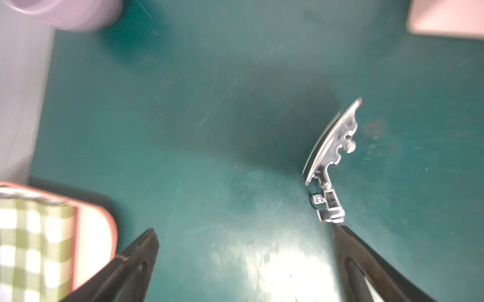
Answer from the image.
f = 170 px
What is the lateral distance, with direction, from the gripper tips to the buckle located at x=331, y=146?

0.084 m to the right.

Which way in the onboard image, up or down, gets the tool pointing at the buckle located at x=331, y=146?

Up.

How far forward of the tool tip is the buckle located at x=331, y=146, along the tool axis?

Approximately 0.077 m.

